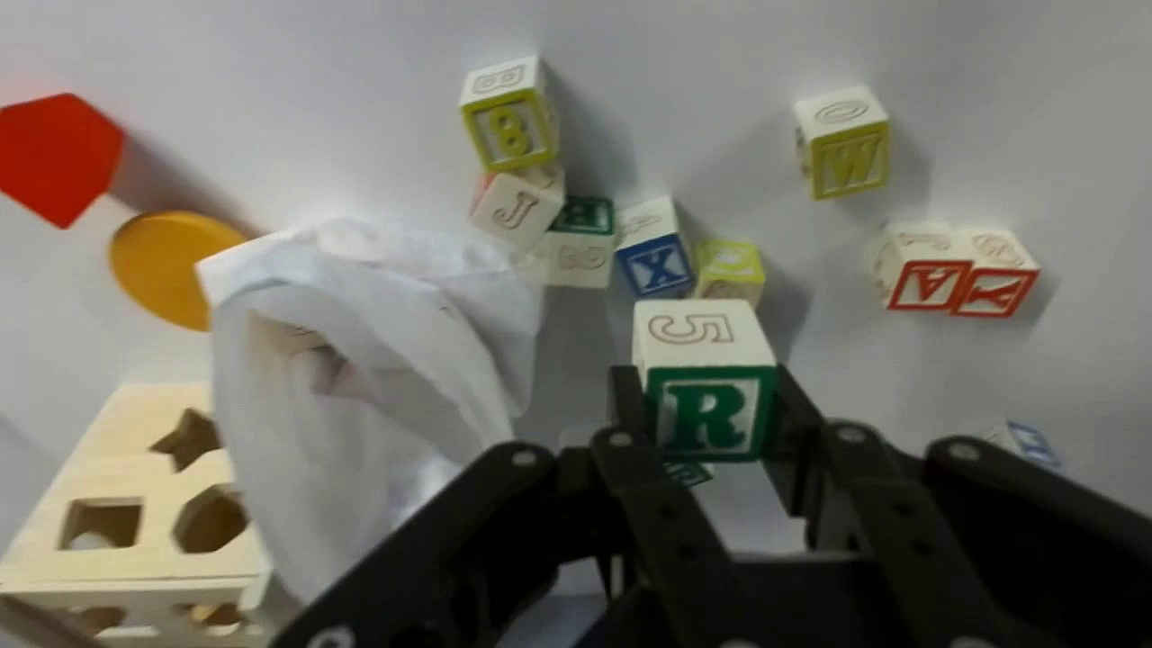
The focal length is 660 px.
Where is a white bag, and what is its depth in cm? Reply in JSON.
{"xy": [432, 324], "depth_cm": 24.3}
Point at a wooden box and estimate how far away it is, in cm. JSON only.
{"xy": [154, 540], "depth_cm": 32.0}
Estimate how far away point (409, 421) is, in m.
0.29
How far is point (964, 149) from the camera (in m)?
0.28
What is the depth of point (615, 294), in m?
0.34
